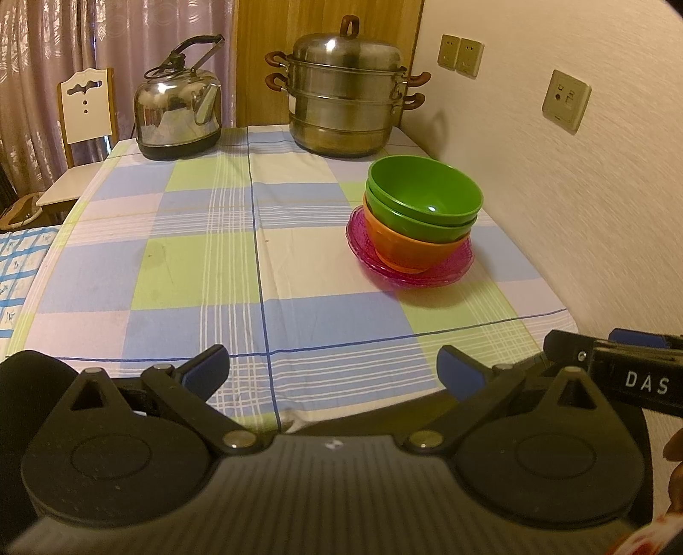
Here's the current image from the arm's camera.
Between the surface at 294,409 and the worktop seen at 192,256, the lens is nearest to the surface at 294,409.
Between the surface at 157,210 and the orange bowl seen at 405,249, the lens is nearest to the orange bowl seen at 405,249.
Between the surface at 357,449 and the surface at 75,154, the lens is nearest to the surface at 357,449.
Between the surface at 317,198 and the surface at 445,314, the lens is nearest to the surface at 445,314.
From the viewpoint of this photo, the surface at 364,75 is 561 mm away.
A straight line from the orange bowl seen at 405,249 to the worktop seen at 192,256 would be 299 mm long.
